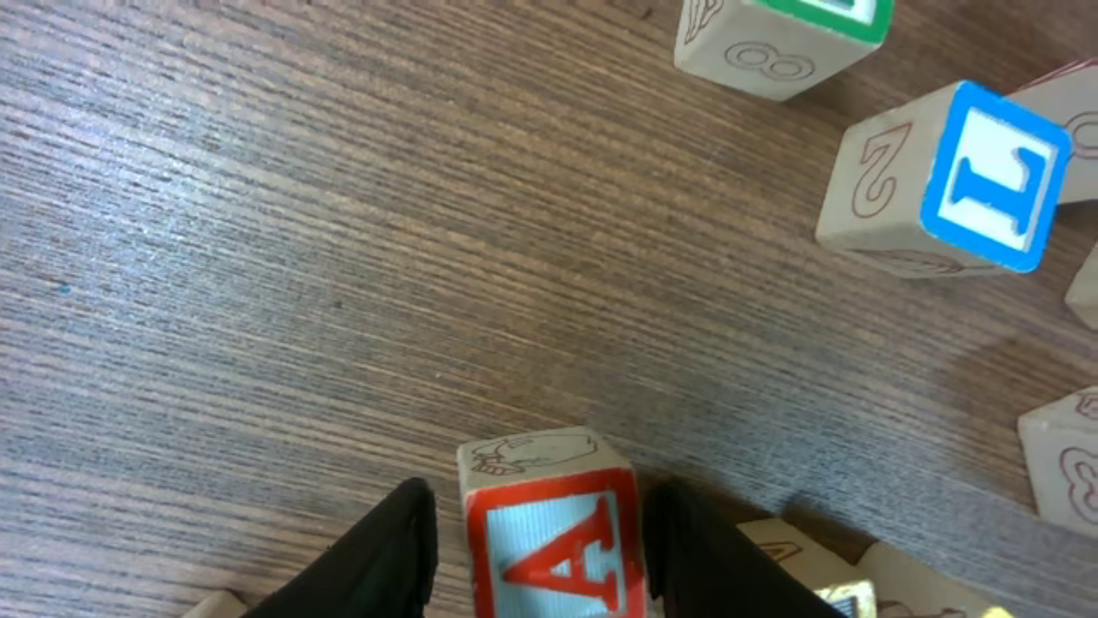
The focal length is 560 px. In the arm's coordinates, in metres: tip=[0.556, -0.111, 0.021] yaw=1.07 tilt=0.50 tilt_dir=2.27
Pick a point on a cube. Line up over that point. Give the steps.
Cube: at (553, 536)
Where the gripper would land: (545, 507)
Error right in the image ~ 0.000 m
Error up in the image ~ -0.004 m
Image right, in the arm's axes = (cos(yaw), sin(yaw)) = (cos(1.07), sin(1.07)) = (0.480, 0.877)
Image up, in the arm's axes = (-sin(yaw), cos(yaw)) = (-0.877, 0.480)
Move = error right * image right + error up * image up = 0.000 * (0.480, 0.877) + (-0.004) * (-0.877, 0.480) = (0.004, -0.002) m
Goal = tip + move = (0.556, -0.111) + (0.004, -0.002) = (0.560, -0.113) m
Distance to move = sqrt(0.004**2 + (-0.002)**2) = 0.004 m
Lined up to begin with (within 0.02 m)? 0.004 < 0.02, so yes
